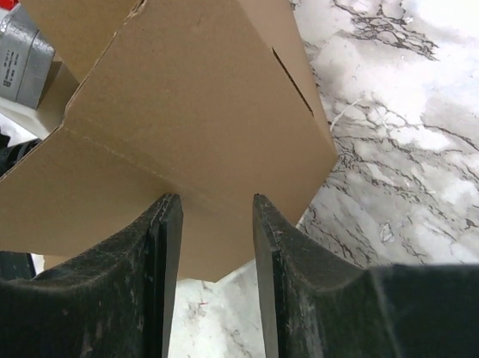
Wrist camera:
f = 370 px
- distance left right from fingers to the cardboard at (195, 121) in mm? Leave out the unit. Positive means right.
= -7
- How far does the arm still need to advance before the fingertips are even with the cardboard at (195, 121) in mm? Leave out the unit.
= 16
